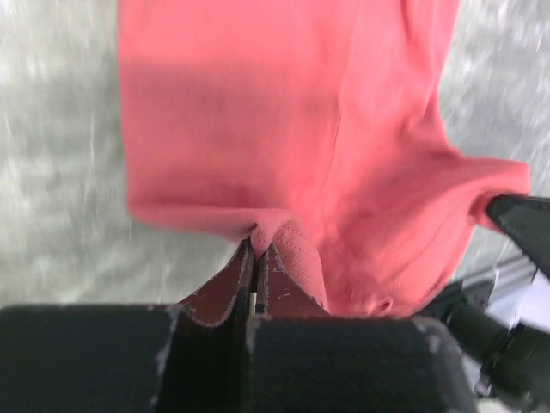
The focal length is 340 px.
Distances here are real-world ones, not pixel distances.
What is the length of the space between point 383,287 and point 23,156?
0.668 ft

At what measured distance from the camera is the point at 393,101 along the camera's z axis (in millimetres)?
242

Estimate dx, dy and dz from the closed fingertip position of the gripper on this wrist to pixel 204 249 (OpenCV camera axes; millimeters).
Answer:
(-38, 8, 64)

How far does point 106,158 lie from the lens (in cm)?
16.4

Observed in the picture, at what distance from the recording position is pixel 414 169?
0.809 ft

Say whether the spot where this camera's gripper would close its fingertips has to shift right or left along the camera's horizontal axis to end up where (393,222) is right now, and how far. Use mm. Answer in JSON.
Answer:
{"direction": "right", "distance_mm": 80}

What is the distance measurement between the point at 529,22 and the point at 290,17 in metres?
0.276

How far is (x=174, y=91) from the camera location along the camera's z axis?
6.54 inches

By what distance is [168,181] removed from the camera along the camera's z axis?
18.0 cm

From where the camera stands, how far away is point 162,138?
171 millimetres

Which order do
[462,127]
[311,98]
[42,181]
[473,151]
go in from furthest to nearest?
[473,151], [462,127], [311,98], [42,181]

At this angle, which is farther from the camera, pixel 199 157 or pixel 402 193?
pixel 402 193

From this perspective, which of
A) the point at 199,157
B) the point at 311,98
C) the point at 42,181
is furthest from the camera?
the point at 311,98

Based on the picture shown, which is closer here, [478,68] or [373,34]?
[373,34]

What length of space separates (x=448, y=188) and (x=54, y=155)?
0.206 m

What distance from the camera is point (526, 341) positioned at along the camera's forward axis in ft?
1.184

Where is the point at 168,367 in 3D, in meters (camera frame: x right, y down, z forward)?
(-0.011, 0.017, 0.035)

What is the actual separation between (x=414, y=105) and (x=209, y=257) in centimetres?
18.7

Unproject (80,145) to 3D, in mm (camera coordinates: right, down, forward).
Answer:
(-90, -29, 156)

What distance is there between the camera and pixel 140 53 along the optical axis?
0.153 metres

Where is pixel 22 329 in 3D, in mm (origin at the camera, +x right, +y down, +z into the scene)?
(-24, 12, 32)

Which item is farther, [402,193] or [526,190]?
[402,193]

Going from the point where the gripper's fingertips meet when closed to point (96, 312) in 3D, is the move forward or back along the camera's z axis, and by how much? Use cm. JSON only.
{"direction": "back", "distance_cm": 11.6}

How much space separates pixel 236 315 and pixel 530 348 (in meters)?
0.417

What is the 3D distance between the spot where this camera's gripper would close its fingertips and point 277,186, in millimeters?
76

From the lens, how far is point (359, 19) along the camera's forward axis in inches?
8.10

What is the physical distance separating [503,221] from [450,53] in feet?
0.519
